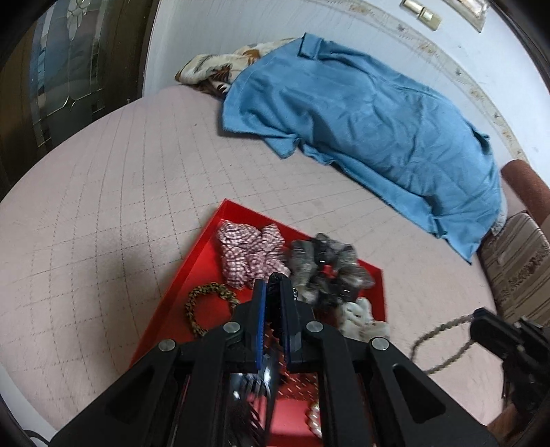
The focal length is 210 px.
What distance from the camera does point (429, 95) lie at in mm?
476

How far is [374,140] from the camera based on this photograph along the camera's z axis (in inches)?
17.67

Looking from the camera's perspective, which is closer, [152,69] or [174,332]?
[174,332]

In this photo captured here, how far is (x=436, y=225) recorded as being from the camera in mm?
529

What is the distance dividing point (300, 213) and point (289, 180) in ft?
0.281

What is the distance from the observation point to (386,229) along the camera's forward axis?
41.0 centimetres

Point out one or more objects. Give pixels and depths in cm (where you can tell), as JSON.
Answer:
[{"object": "blue blanket", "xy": [361, 120], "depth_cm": 44.2}, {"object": "grey fuzzy scrunchie", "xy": [323, 268], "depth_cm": 22.2}, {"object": "grey bracelet", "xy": [437, 330]}, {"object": "checked scrunchie", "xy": [247, 251], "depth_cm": 21.6}, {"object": "braided bracelet", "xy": [206, 306]}, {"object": "black beaded bracelet", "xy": [275, 278]}]

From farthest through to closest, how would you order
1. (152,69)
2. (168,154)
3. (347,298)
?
(152,69), (168,154), (347,298)

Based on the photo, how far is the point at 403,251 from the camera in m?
0.383

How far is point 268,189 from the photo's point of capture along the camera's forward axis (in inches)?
13.83

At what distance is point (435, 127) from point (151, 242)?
70.8 centimetres

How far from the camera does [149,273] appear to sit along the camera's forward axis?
191 mm

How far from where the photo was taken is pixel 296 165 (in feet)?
1.442

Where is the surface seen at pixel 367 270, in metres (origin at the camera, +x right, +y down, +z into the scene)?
(0.133, 0.054, 0.273)

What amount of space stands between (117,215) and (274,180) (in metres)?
0.264

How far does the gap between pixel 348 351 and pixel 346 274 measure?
158 millimetres

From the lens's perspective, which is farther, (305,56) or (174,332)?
(305,56)

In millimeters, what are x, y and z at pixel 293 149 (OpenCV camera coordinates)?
(45, -183, 445)
